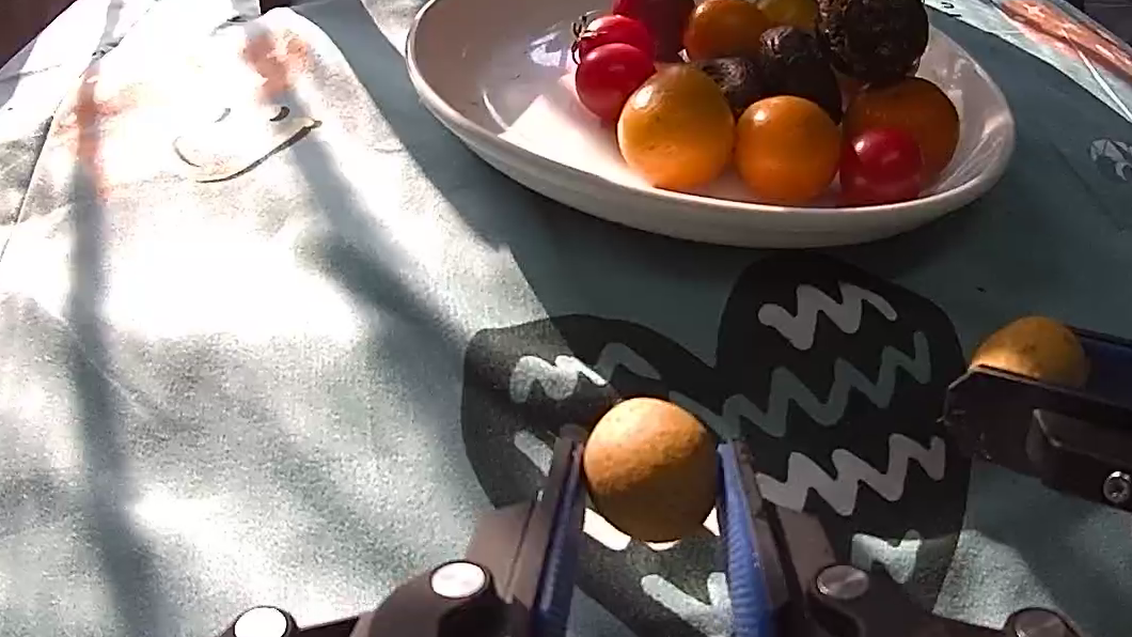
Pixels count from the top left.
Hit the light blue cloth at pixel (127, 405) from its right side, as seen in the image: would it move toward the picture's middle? no
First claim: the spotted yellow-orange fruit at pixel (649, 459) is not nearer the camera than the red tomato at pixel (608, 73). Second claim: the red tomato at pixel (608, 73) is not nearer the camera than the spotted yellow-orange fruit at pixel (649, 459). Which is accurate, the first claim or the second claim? the second claim
